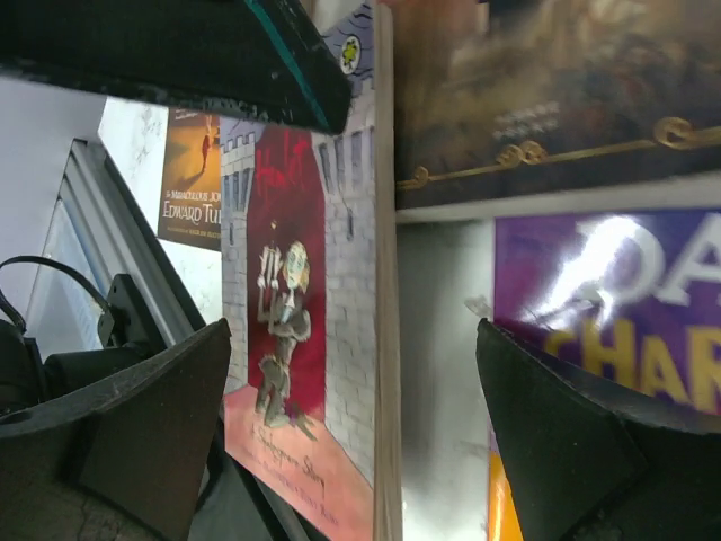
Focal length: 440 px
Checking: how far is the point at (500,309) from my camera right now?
5.9 inches

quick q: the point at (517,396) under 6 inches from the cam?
Yes

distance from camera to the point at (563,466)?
3.4 inches

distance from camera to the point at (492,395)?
5.2 inches

